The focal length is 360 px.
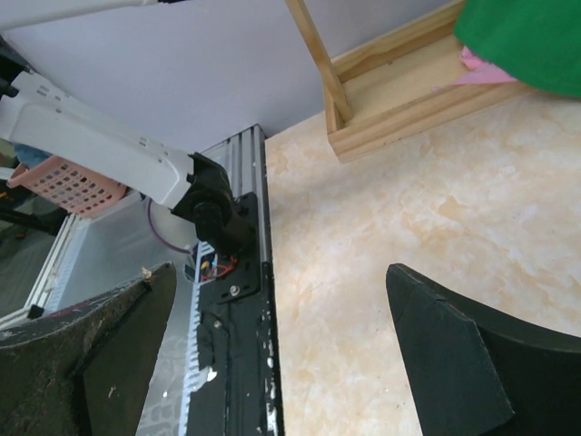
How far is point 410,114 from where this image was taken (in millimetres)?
493

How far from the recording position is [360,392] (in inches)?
13.67

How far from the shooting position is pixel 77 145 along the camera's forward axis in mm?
371

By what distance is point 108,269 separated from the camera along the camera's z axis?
0.689 m

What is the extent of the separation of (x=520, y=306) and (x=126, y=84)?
717 millimetres

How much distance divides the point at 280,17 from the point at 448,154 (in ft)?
1.232

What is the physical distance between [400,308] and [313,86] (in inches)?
25.73

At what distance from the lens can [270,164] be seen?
25.63 inches

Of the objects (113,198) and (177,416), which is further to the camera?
(113,198)

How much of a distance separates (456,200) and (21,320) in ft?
2.594

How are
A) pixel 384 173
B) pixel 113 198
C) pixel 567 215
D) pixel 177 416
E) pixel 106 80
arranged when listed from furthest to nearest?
pixel 113 198
pixel 106 80
pixel 384 173
pixel 177 416
pixel 567 215

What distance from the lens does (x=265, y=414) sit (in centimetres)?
37.7

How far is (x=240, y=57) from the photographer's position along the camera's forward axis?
65.6cm

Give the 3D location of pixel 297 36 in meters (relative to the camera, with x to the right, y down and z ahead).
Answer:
(0.012, -0.332, 0.637)

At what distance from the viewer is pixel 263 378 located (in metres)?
0.403

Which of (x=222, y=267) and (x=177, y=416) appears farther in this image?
(x=222, y=267)

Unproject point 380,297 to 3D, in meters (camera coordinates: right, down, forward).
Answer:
(0.101, 0.085, 0.397)

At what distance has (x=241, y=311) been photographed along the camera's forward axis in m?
0.475

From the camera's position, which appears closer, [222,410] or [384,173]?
[222,410]

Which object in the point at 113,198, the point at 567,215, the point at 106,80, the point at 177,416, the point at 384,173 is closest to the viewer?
the point at 567,215

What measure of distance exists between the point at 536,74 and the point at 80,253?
87.6 cm

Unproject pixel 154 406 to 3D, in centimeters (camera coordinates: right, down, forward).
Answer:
(-17.1, 23.4, 44.5)

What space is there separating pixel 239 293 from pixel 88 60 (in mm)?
512
